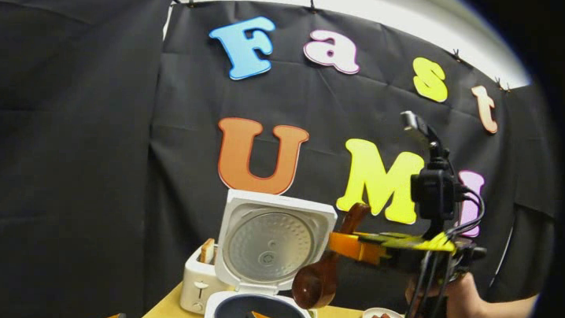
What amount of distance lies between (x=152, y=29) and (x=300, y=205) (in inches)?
34.47

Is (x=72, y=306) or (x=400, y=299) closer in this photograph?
(x=72, y=306)

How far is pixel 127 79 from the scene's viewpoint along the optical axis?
669 millimetres

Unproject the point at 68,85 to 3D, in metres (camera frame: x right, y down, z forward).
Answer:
(-0.522, -0.269, 0.467)

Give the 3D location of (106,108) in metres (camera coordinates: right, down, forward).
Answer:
(-0.490, -0.201, 0.598)

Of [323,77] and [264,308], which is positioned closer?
[264,308]

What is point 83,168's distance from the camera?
52.2cm

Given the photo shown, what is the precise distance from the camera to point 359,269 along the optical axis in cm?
81.8

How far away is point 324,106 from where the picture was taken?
90.4cm

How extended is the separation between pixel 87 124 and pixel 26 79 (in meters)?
0.25

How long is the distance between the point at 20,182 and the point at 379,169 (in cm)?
109.5

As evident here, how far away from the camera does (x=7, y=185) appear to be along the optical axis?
30.7 cm

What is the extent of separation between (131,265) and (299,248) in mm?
620

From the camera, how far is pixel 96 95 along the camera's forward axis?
0.56 metres

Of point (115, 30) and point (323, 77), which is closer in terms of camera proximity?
point (115, 30)

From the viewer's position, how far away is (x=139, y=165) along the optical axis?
73.5 cm

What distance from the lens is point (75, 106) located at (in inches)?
19.39

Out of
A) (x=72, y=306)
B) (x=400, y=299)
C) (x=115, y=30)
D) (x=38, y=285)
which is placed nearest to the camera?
(x=38, y=285)

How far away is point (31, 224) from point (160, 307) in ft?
1.39

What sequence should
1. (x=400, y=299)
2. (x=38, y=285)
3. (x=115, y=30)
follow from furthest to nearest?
(x=400, y=299)
(x=115, y=30)
(x=38, y=285)

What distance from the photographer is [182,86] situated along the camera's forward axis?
853 millimetres

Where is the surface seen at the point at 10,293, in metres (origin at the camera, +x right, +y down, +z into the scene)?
(-0.647, 0.350, 0.243)

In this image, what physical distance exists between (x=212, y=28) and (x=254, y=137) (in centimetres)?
57.7
